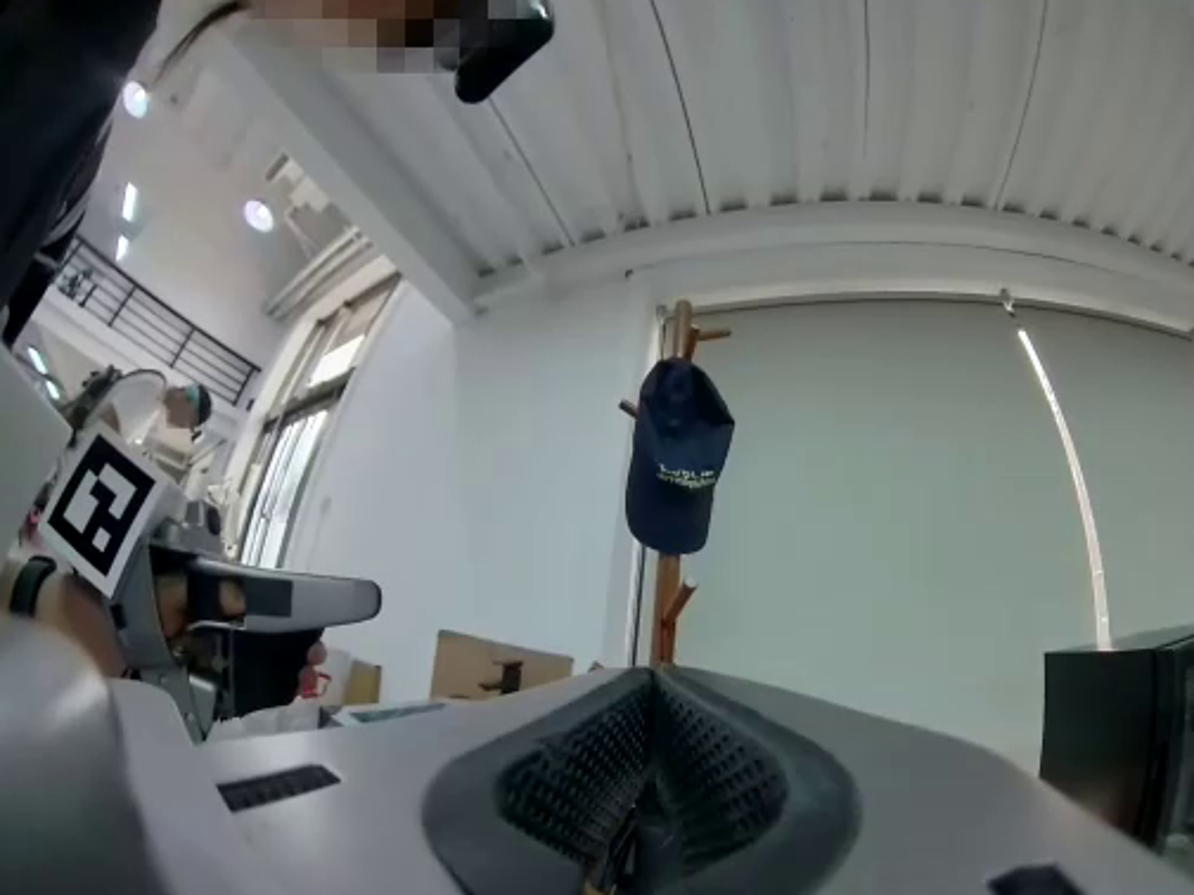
**Question:** Set the gripper width for the cap located at (683, 429): how wide is it in cm? Format: JSON
**Answer:** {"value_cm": 12.9}

**Question:** How long is the cap located at (683, 429) from one end to the other in cm? Format: JSON
**Answer:** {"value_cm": 28.6}

